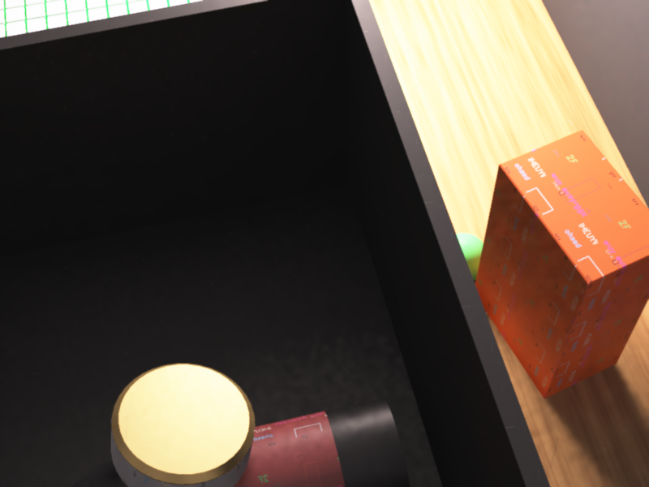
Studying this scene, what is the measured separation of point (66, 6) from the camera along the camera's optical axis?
3.030 feet

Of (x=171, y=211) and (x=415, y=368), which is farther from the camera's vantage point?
(x=171, y=211)

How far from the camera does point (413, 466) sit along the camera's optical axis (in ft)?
2.23

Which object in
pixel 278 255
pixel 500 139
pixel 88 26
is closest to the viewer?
pixel 88 26

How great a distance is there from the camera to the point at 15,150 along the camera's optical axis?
2.254 feet

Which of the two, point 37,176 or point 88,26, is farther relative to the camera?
point 37,176

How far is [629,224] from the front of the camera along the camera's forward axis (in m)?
0.59

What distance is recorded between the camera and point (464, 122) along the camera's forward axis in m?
0.85

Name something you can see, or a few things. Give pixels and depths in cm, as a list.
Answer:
- box (564, 261): 58.9 cm

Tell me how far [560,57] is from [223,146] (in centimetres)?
34.3

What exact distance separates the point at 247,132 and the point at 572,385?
0.30 metres

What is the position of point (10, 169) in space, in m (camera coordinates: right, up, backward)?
(-0.225, 0.053, -0.702)

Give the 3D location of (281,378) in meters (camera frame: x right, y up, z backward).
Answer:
(-0.032, -0.100, -0.719)

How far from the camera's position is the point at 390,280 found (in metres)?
0.70

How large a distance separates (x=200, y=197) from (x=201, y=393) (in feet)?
0.75

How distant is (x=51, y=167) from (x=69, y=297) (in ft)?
0.36

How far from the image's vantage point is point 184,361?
72.9 cm

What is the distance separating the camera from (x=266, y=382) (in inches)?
28.26
